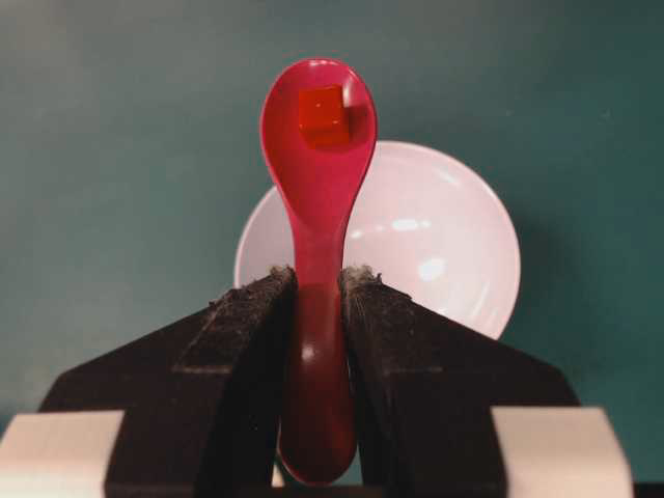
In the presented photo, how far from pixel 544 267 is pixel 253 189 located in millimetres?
202

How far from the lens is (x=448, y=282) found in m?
0.397

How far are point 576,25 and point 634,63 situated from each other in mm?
53

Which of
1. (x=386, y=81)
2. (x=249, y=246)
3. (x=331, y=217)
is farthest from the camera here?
(x=386, y=81)

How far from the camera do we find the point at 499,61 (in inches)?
19.37

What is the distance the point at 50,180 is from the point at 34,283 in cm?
8.6

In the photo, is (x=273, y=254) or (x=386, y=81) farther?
(x=386, y=81)

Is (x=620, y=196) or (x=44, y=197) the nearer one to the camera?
(x=620, y=196)

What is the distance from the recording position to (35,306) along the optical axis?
46.1 cm

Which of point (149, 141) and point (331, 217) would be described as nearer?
point (331, 217)

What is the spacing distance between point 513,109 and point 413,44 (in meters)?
0.096

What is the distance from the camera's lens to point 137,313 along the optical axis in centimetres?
44.6

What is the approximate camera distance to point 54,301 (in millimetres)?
460

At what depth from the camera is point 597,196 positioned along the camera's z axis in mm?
431

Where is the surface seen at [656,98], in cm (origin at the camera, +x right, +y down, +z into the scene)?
(22.3, -10.9, 45.7)

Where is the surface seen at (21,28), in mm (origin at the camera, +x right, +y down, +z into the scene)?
(-267, -201, 587)

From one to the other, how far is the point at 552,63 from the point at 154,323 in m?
0.332

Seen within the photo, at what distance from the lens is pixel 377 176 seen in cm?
41.3

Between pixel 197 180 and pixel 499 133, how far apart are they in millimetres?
215

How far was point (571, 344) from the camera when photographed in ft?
1.285

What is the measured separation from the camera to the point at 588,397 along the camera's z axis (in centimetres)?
37.7

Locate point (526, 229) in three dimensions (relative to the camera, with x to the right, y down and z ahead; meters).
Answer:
(0.126, -0.018, 0.429)

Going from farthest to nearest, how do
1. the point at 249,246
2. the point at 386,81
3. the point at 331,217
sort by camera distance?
the point at 386,81, the point at 249,246, the point at 331,217
